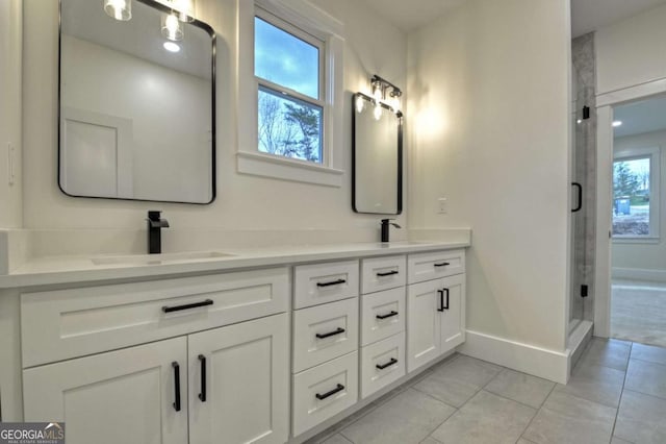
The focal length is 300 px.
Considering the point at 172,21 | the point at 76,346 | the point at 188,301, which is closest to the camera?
the point at 76,346

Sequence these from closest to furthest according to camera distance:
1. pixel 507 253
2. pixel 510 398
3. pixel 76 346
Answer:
pixel 76 346
pixel 510 398
pixel 507 253

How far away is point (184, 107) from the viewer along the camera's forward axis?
5.00 ft

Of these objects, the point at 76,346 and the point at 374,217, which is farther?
the point at 374,217

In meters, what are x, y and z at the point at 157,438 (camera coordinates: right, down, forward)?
(-0.54, 0.67, 0.94)

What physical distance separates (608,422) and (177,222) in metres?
2.34

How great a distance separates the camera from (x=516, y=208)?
214cm

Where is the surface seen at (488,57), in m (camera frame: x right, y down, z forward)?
(1.17, -1.23, 2.29)

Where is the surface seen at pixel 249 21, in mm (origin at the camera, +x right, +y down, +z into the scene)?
(-474, -1134, 1726)

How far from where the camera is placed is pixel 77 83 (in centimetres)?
126

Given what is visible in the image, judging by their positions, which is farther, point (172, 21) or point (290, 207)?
point (290, 207)

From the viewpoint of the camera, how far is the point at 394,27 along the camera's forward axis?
2.67m

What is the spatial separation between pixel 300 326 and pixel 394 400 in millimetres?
855

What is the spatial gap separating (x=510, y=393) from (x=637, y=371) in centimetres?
100

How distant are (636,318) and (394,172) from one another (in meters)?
3.04

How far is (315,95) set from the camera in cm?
215

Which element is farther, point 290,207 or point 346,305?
point 290,207

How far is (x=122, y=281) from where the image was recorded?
881 millimetres

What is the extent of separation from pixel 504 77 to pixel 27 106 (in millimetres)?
2687

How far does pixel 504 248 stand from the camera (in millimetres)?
2195

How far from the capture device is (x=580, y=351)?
2256 mm

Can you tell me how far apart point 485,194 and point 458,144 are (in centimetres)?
46

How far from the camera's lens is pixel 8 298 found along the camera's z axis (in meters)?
0.74
